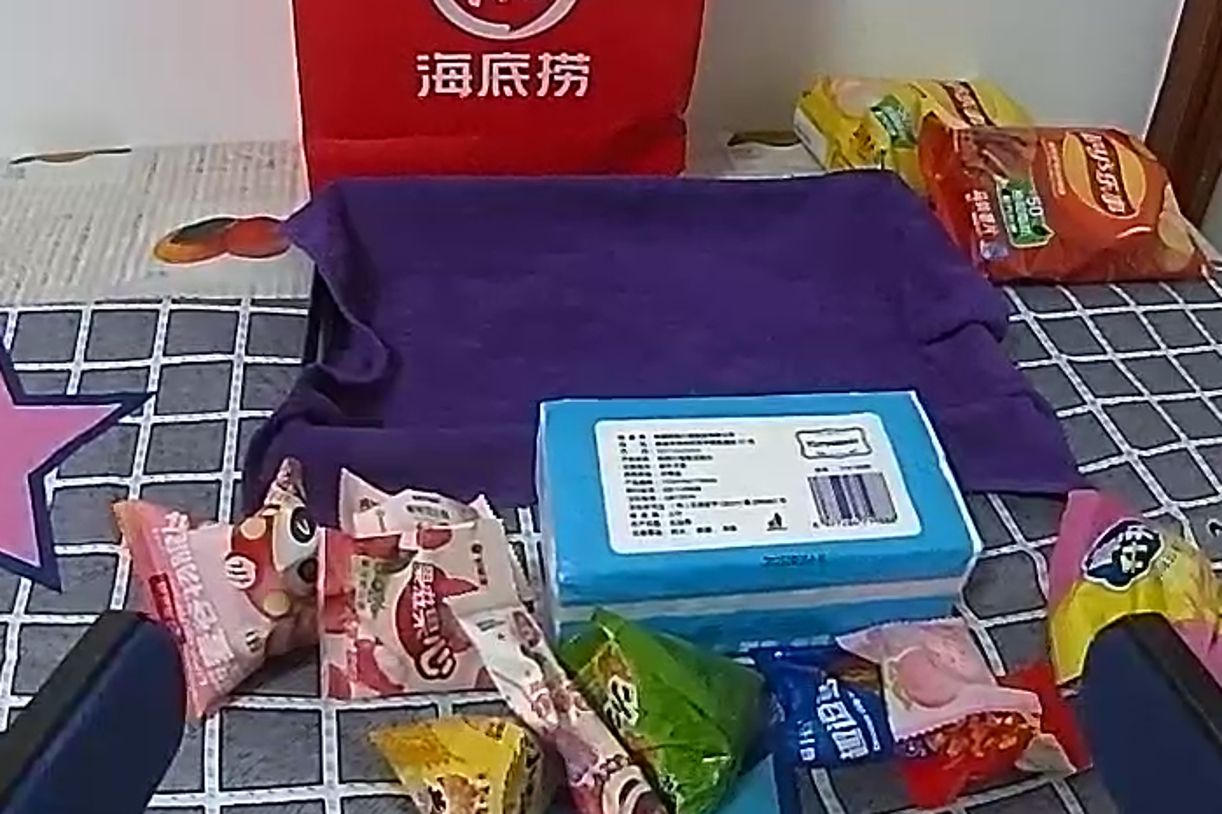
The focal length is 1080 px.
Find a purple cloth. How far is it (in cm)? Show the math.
Pixel: (654, 292)
Edges: (303, 352), (1013, 330)
Size in the image = √((1013 − 303)² + (352 − 330)²) = 710 px
Real size ≈ 34.7 cm
Distance = focal length × real size / size in the image = 1080 × 34.7 / 710 = 52.8 cm
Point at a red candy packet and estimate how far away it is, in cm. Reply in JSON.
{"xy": [979, 732], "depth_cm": 34.4}
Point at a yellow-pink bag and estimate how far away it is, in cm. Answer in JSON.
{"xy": [1142, 586], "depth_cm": 37.1}
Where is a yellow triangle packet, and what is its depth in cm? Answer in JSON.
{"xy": [476, 802], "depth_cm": 28.8}
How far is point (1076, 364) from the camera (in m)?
0.558
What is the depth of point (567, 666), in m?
0.343
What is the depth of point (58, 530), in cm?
40.2
